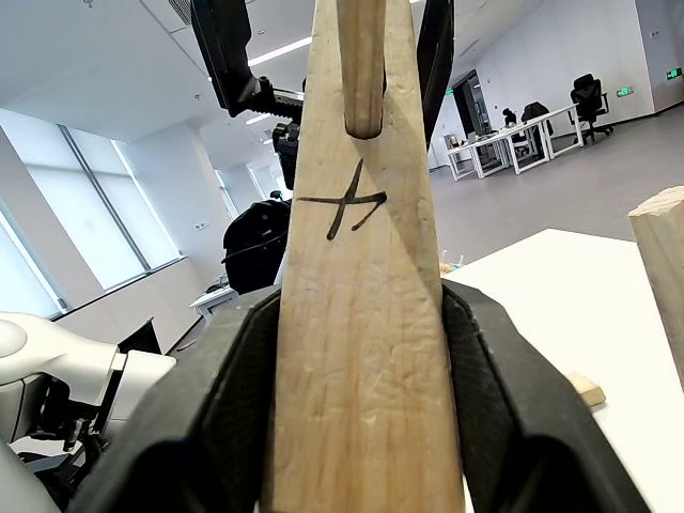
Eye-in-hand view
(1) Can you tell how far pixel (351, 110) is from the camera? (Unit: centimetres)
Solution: Looks like 8.9 cm.
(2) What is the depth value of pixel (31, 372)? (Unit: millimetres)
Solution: 217 mm from the camera.
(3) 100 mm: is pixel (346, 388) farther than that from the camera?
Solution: Nope.
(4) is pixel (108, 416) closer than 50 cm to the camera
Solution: Yep.
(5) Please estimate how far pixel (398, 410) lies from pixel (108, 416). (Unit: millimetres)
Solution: approx 268 mm
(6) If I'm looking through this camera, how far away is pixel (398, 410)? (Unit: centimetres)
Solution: Maybe 7.0 cm.
